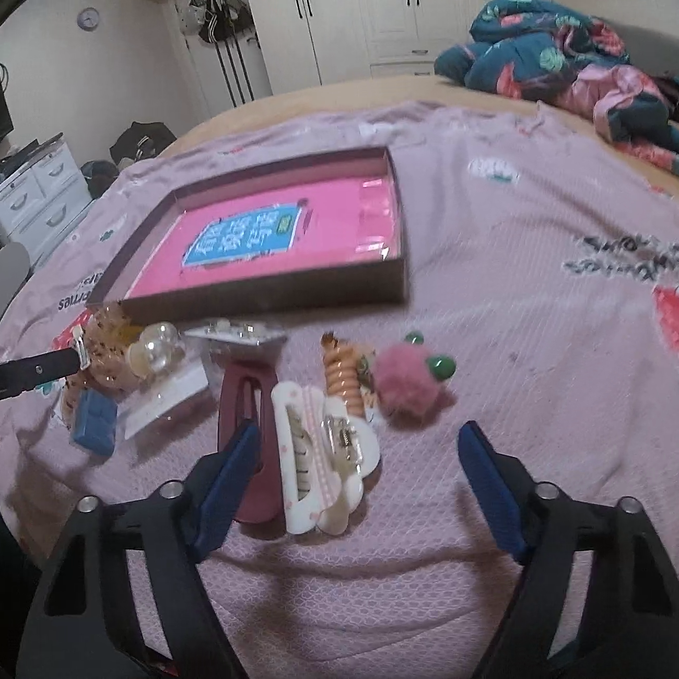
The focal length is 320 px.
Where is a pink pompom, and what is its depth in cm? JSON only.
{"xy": [404, 383], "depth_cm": 15.1}
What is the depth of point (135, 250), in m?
0.300
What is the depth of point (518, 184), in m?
0.284
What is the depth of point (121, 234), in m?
0.366
